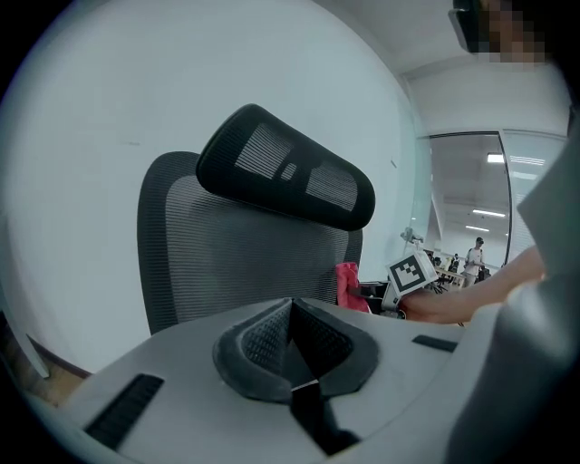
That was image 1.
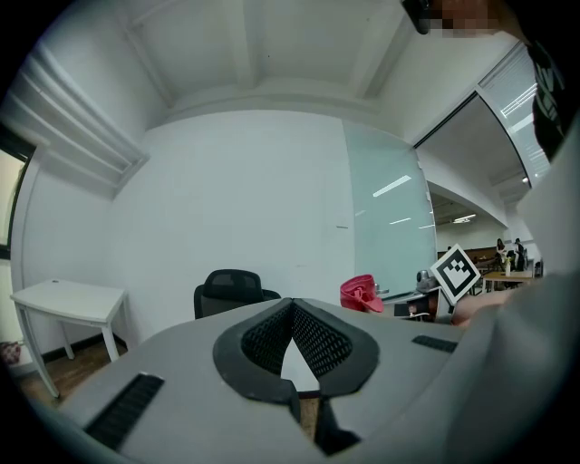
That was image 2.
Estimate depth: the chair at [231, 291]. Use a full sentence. The chair at [231, 291] appears at a camera distance of 0.684 m.
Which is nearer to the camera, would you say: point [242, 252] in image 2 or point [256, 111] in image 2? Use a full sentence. Between point [242, 252] in image 2 and point [256, 111] in image 2, the one closer to the camera is point [242, 252] in image 2.
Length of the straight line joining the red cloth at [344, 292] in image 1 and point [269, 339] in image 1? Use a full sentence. The 3D distance between the red cloth at [344, 292] in image 1 and point [269, 339] in image 1 comes to 0.293 m.
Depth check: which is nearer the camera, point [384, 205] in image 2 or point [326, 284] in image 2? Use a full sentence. Of point [384, 205] in image 2 and point [326, 284] in image 2, the one in front from the camera's view is point [326, 284] in image 2.
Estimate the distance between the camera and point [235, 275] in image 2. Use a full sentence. Point [235, 275] in image 2 is at a depth of 0.714 m.
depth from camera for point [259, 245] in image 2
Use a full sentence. The estimated depth of point [259, 245] in image 2 from the camera is 0.865 m.
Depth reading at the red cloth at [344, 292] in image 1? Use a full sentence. The distance from the camera to the red cloth at [344, 292] in image 1 is 0.314 m.
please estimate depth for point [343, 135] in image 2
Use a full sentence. The distance from the camera to point [343, 135] in image 2 comes out to 1.104 m.
